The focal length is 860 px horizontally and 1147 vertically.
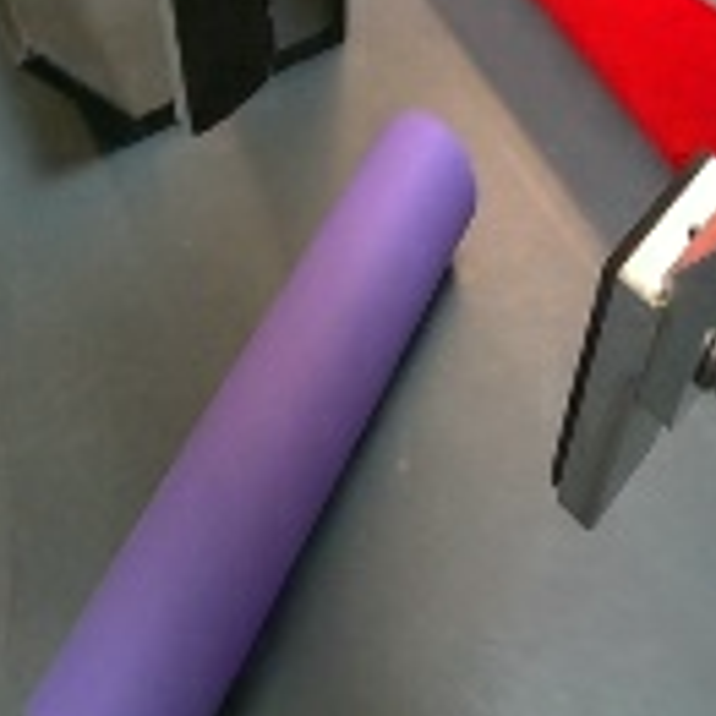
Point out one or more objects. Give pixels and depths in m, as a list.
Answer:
- peg (259,478): 0.180 m

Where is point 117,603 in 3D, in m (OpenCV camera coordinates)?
(-0.047, 0.037, 0.166)

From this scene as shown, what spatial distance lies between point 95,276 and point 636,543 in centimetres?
15.9

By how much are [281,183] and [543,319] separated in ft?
0.281

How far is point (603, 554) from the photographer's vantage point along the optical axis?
0.211 meters

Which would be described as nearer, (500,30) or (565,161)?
(565,161)

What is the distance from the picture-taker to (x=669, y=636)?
0.202m

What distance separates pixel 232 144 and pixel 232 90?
95 mm

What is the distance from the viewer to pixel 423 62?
29.2 centimetres

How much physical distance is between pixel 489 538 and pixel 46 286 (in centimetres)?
13.6

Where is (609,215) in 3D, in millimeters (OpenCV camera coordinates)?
(77, -32, 263)

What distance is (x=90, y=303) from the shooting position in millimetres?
242

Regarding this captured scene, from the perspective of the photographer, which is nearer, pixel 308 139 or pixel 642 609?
pixel 642 609

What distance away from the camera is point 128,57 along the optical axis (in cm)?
27.9

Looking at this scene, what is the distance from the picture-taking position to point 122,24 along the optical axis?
11.28 inches

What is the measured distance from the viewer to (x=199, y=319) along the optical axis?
0.789 ft

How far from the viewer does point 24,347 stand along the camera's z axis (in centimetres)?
23.5

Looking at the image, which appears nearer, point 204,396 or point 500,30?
point 204,396
